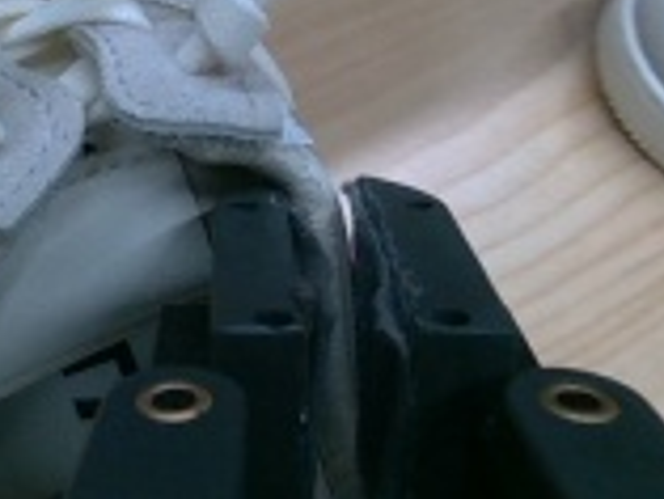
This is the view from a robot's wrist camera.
<question>Need to know the nearer one: the white sneaker at (19,141) or point (653,471).</question>
<answer>Point (653,471).</answer>
<question>Ranking point (437,40) and point (90,154) by distance from the camera, which comes out farther?</question>
<answer>My answer is point (437,40).</answer>
<question>Can you tell how far point (154,213) is from the camera?</question>
<answer>It's 97 mm away.</answer>
